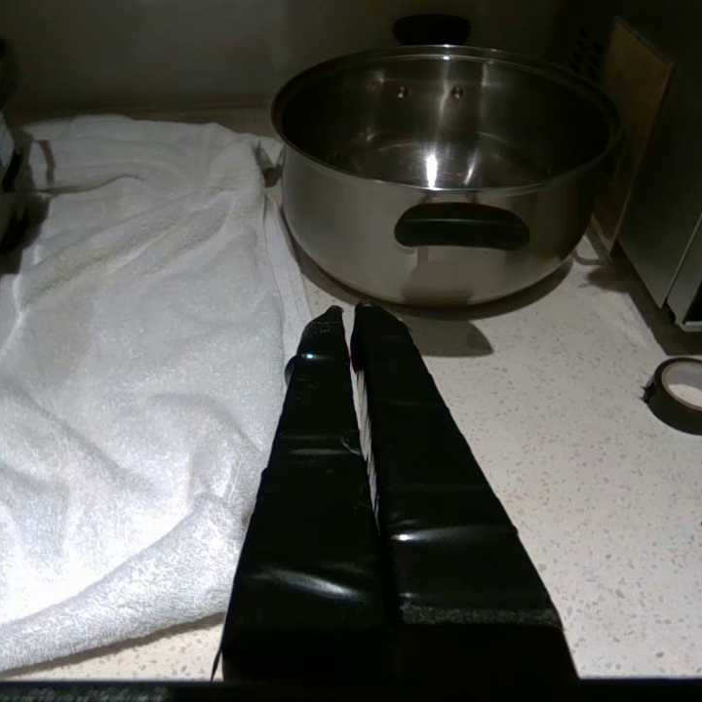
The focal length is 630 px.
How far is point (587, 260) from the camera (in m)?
0.511
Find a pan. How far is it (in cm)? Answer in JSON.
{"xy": [444, 166], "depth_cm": 56.2}
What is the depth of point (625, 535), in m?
0.344
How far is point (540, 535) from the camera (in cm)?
34.4
